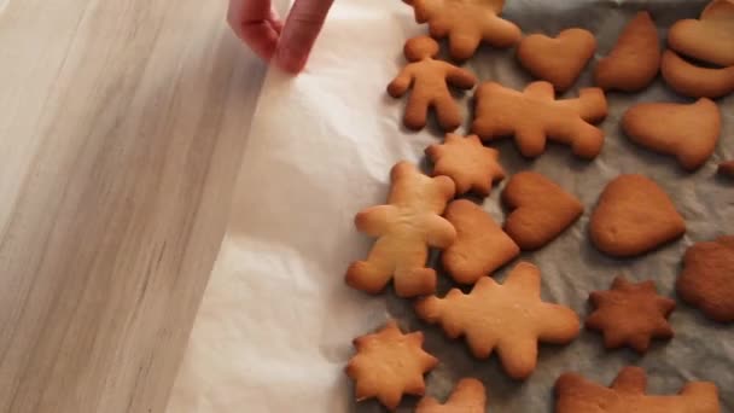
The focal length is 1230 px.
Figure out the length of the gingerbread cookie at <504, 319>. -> Approximately 0.083 m
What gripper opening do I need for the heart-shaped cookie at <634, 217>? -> Approximately 0.047 m
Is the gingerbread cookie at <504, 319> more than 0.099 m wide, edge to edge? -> No
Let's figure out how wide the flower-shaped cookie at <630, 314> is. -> Approximately 0.038 m
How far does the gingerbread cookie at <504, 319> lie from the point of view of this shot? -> Approximately 0.626 m
